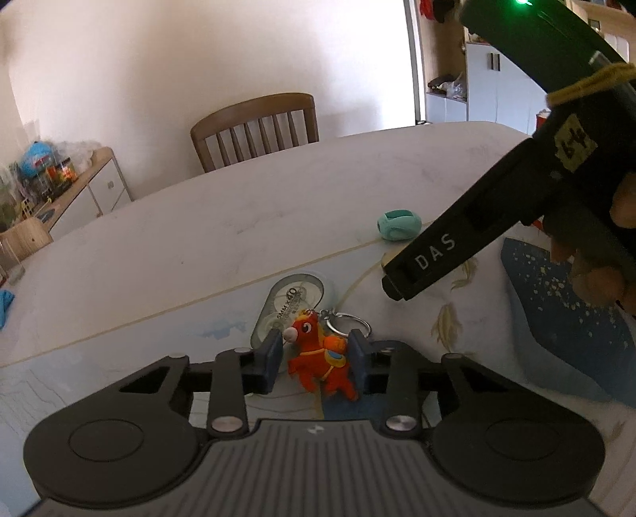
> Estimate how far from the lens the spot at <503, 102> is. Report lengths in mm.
1703
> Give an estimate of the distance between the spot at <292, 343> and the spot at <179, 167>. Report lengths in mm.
1087
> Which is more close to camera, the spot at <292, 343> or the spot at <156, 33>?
spot at <292, 343>
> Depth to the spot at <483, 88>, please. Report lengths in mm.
1811
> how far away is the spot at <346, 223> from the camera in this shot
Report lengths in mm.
284
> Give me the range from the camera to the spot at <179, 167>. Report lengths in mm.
1022
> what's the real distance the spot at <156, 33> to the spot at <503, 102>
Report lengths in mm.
2294
